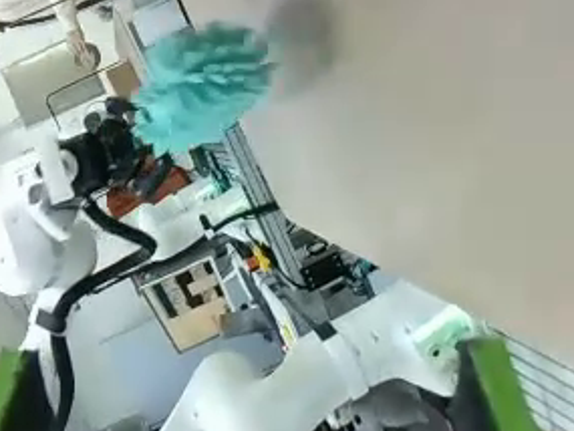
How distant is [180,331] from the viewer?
3.643 meters

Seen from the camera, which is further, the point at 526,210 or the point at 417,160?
the point at 417,160

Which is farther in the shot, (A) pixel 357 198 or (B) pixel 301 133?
(B) pixel 301 133

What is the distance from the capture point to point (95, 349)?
4.560m

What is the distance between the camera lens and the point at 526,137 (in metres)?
0.367

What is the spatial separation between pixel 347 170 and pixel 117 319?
13.406 feet

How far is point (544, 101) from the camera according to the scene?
334mm

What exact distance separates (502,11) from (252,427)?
2.266 ft

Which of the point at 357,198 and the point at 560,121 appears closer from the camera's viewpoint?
the point at 560,121

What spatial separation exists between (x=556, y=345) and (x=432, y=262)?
0.175 meters

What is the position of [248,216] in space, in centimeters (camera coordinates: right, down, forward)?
(-12.5, 0.4, 239.3)

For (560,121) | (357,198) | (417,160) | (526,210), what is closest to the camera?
(560,121)

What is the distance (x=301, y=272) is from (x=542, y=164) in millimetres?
2074

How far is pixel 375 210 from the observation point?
0.681 meters

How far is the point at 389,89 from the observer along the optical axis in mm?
508

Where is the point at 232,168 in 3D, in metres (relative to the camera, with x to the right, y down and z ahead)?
(-0.191, -0.167, 2.567)

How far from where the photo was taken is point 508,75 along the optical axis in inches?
13.87

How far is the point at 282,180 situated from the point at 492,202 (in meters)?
0.615

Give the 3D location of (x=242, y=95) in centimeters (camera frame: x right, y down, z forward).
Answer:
(-3.9, -10.7, 64.5)

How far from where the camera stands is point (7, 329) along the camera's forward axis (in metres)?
4.925

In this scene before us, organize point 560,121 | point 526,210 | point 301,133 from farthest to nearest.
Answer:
point 301,133
point 526,210
point 560,121

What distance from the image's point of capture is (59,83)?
5385 millimetres

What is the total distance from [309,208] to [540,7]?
0.662 meters
